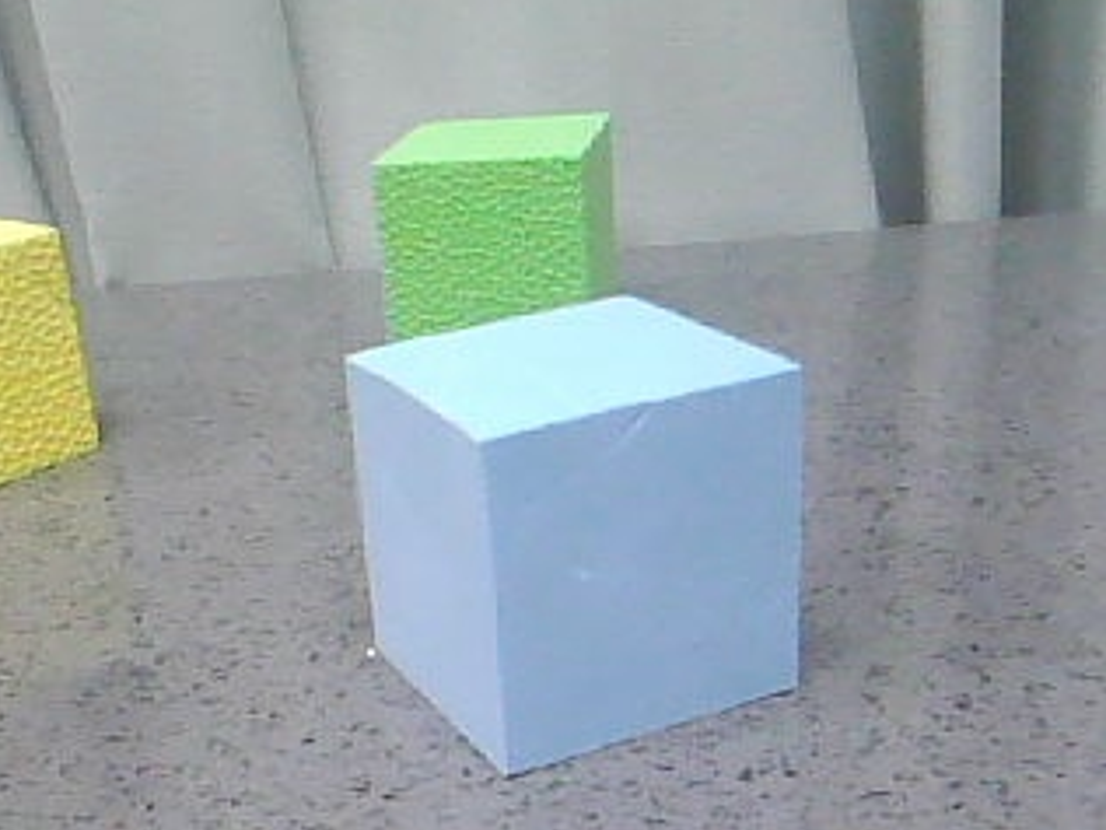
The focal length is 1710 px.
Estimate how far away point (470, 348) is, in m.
0.312
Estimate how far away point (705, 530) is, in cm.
29.0
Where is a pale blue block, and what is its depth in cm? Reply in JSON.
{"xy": [575, 474], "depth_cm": 27.6}
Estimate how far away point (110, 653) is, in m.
0.351
